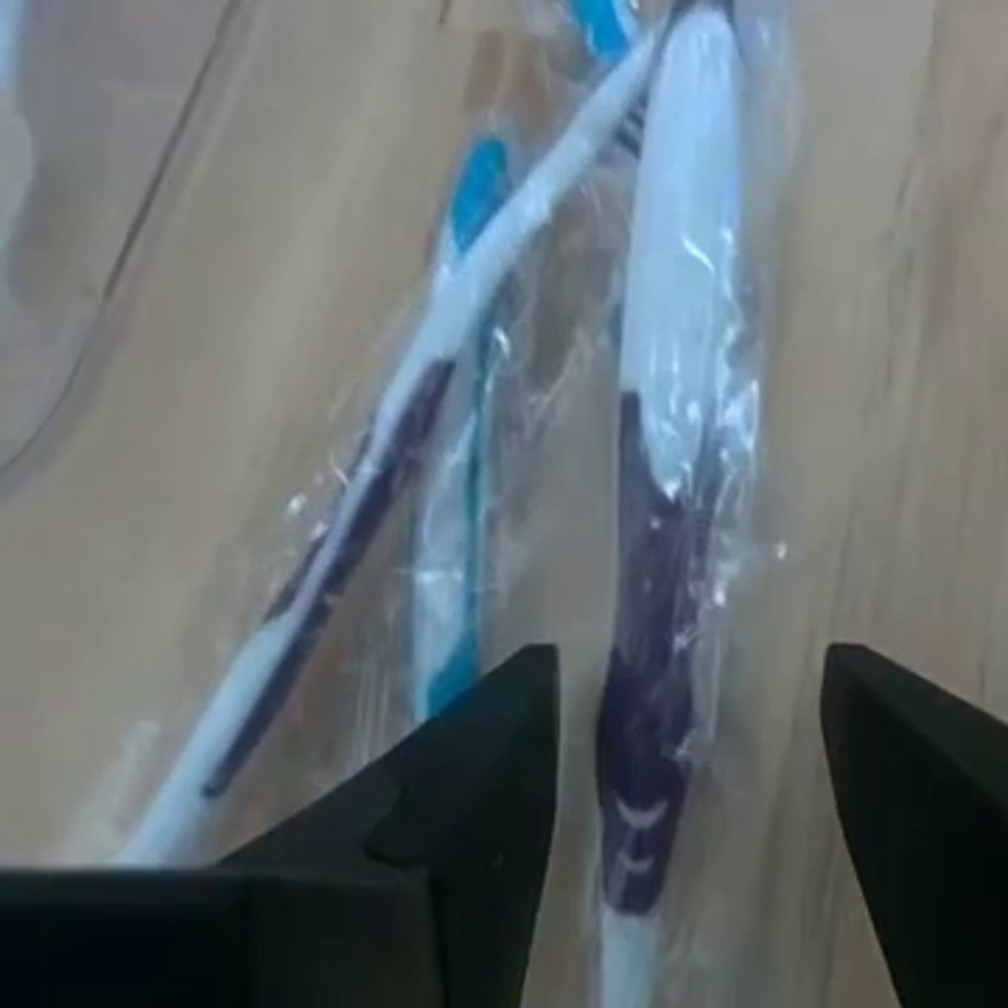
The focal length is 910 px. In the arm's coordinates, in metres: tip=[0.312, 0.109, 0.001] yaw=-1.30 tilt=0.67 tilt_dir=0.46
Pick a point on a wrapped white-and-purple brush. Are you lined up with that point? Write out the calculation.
Wrapped white-and-purple brush: pixel (656, 561)
Going straight down, the gripper lands at: (714, 682)
Error right in the image ≈ -0.007 m
Error up in the image ≈ 0.015 m
Image right, in the arm's axes = (cos(yaw), sin(yaw)) = (cos(-1.30), sin(-1.30)) = (0.267, -0.964)
Image up, in the arm's axes = (-sin(yaw), cos(yaw)) = (0.964, 0.267)
Move = error right × image right + error up × image up = -0.007 × (0.267, -0.964) + 0.015 × (0.964, 0.267) = (0.013, 0.011) m
Target = tip + move = (0.312, 0.109) + (0.013, 0.011) = (0.325, 0.120) m
Length of the move = √(0.013² + 0.011²) = 0.017 m
Lined up (within 0.02 m)? 0.017 < 0.02, so yes
